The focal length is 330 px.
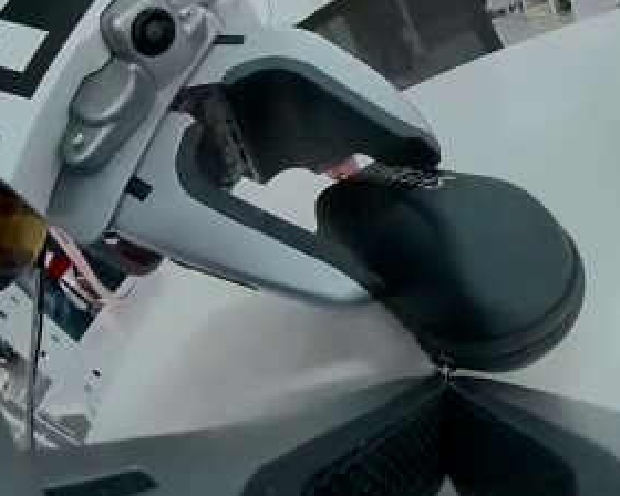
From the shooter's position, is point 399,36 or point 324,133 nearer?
point 324,133

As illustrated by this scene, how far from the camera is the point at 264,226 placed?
0.375 ft

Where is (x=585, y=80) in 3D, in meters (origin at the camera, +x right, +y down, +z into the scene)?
(0.263, -0.171, 0.228)

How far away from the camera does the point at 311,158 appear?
0.18 meters

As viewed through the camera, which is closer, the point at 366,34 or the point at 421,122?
the point at 421,122

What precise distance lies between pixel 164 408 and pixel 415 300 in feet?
0.81

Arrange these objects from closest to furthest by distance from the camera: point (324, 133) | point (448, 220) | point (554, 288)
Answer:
point (554, 288) → point (448, 220) → point (324, 133)

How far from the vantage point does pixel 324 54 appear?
0.432 ft

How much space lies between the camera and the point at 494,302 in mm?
83

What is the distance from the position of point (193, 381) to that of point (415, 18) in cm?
83.5

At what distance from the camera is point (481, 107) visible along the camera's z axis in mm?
308

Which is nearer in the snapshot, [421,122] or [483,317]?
[483,317]

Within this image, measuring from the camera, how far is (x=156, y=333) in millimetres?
364

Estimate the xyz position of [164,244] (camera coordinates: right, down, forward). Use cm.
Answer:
(-4.8, -0.1, 11.6)

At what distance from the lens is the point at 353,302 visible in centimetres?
10.8

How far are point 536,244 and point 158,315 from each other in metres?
0.39

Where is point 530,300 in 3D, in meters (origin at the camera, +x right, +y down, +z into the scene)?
(0.060, 0.016, 0.079)

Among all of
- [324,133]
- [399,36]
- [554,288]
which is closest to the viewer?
[554,288]

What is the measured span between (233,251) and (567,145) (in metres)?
0.23

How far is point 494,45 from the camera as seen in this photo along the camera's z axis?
1.980 feet

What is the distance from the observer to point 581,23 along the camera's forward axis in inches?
13.33

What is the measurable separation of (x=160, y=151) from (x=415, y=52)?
0.78m

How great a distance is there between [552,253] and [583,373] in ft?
0.19
